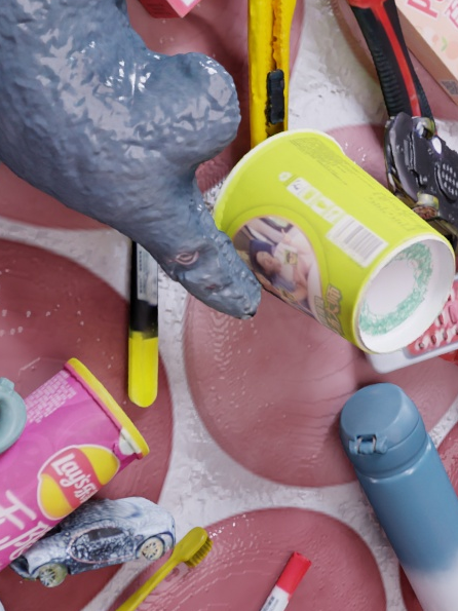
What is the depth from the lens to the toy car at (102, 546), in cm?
57.3
